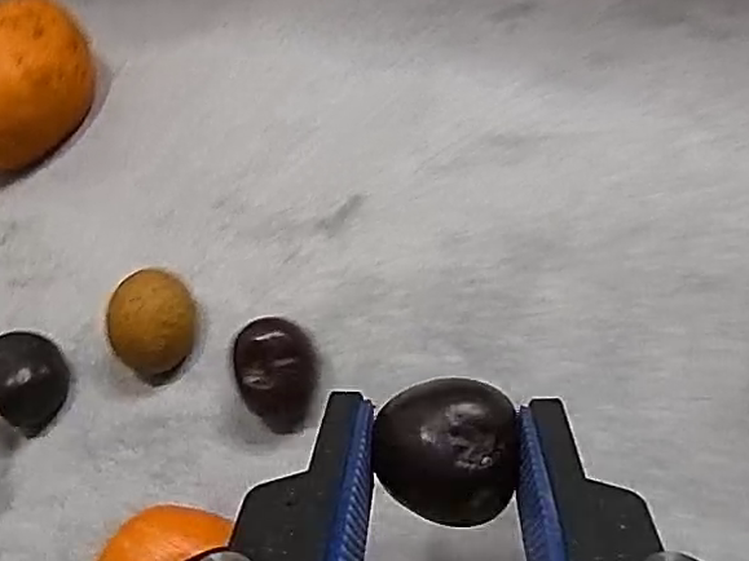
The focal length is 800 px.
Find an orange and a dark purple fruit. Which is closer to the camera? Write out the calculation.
Orange: pixel (9, 76), depth ≈ 25.8 cm
Dark purple fruit: pixel (440, 438), depth ≈ 11.0 cm
Depths: 11.0 < 25.8
Closer to the camera: dark purple fruit
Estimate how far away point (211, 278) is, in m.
0.217
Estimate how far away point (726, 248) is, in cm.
17.9
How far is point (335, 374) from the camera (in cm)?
18.6
